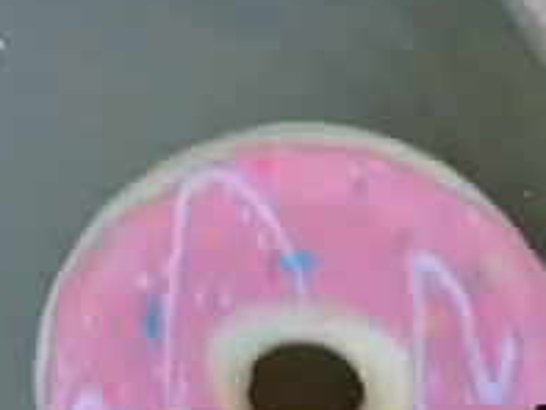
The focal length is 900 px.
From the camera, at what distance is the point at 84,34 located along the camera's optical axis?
0.150 metres

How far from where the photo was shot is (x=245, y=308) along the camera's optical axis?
0.413 feet

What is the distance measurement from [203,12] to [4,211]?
0.048m

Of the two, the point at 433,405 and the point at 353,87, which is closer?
the point at 433,405

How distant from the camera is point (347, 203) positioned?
0.125 m

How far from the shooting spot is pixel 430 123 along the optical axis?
0.506 ft

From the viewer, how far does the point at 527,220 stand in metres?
0.155

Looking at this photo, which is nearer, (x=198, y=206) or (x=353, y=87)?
(x=198, y=206)

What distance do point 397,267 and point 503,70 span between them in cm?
4.6

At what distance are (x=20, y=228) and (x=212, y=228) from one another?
0.151ft

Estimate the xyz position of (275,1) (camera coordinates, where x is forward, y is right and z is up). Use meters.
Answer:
(0.150, 0.001, 0.033)

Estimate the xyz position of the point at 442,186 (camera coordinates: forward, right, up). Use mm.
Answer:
(127, 24, 2)

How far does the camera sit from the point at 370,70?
15.2 cm

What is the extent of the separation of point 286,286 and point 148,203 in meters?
0.023

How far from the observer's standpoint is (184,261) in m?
0.126

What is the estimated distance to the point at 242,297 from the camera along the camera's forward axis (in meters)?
0.126
